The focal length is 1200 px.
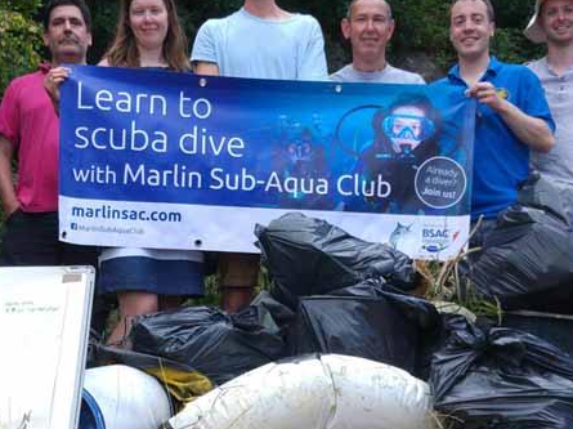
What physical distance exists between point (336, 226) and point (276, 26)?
98 centimetres

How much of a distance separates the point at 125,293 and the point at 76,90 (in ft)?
3.15

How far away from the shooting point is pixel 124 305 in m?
5.30

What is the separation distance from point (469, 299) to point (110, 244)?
5.49 ft

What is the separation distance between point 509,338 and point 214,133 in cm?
193

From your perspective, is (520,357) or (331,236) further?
(331,236)

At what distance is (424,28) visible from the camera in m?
14.4

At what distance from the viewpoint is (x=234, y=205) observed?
18.2 ft

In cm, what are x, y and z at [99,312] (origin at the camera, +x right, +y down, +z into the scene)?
(-89, 47, 572)

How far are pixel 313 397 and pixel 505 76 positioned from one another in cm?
199

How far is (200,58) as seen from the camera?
220 inches

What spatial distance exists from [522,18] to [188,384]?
1212cm

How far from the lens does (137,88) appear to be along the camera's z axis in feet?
18.0

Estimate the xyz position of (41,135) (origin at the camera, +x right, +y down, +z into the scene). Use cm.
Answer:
(-113, -36, 551)

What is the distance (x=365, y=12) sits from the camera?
5686mm

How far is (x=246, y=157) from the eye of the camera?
5549 millimetres

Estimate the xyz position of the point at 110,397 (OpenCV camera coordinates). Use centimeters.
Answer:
(-63, 65, 428)

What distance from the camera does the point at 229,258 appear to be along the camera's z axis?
564 cm

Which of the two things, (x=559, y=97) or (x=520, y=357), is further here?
(x=559, y=97)

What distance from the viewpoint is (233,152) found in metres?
5.54

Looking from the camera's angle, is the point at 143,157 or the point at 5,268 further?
the point at 143,157
